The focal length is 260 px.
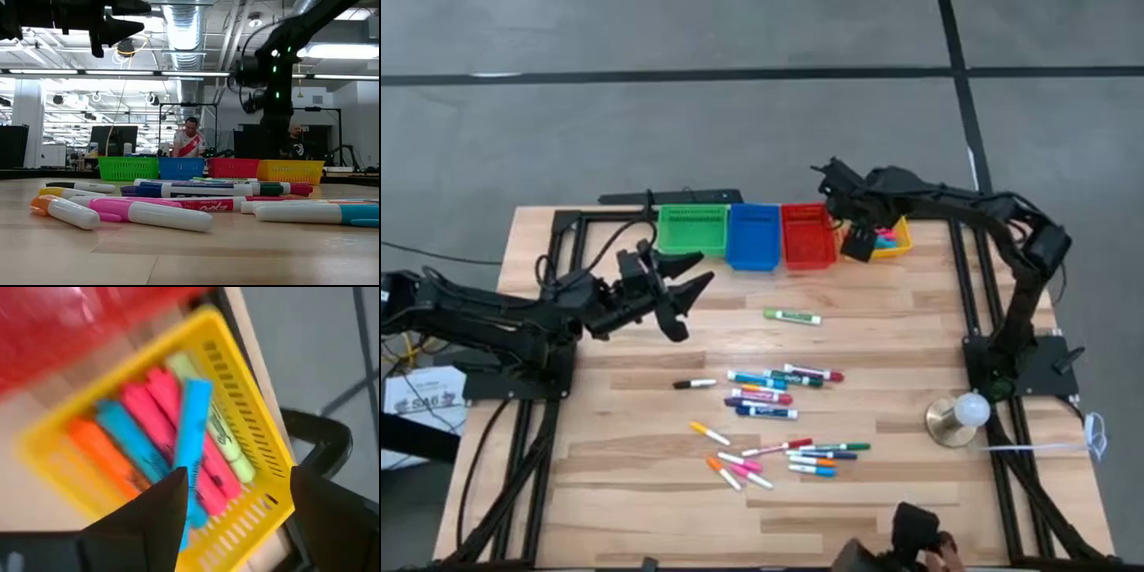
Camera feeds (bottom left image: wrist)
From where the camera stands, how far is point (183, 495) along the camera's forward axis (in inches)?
3.68

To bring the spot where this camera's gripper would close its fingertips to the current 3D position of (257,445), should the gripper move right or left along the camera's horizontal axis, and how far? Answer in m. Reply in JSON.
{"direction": "right", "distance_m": 0.029}

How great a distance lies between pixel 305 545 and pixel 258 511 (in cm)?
11.9

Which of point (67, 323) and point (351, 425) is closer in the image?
point (67, 323)

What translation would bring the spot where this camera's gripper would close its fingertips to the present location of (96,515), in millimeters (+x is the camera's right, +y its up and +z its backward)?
(-66, -23, -22)

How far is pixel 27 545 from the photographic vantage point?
38mm

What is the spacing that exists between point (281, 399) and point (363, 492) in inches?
46.21

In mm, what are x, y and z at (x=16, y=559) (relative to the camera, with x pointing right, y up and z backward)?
(-25, -19, -39)

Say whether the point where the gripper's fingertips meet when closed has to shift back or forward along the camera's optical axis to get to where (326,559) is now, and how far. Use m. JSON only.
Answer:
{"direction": "back", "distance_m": 0.033}

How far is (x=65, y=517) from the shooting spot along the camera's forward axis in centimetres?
18.1

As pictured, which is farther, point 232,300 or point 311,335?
point 311,335

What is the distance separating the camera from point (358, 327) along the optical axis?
4.667 feet

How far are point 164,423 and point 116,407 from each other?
3.3 cm

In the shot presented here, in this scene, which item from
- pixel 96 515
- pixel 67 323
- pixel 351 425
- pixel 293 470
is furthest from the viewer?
pixel 351 425

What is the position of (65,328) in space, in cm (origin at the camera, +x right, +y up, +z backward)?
(-7.1, 5.9, -15.6)

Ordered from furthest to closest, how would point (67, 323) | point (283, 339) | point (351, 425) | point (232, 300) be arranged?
point (351, 425) → point (283, 339) → point (232, 300) → point (67, 323)

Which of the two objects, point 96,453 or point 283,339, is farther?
point 283,339

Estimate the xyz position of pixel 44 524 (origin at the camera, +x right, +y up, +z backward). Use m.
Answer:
(-0.095, -0.062, -0.177)

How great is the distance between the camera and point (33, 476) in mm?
168

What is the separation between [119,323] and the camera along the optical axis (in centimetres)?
11.6

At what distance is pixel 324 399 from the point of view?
143.1 centimetres

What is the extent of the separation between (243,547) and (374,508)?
5.32 inches

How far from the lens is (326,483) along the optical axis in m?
0.08

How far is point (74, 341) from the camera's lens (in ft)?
0.37

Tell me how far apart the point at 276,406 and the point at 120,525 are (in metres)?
0.19

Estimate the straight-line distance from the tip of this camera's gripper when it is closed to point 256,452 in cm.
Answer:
9.2

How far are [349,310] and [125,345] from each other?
1.65 metres
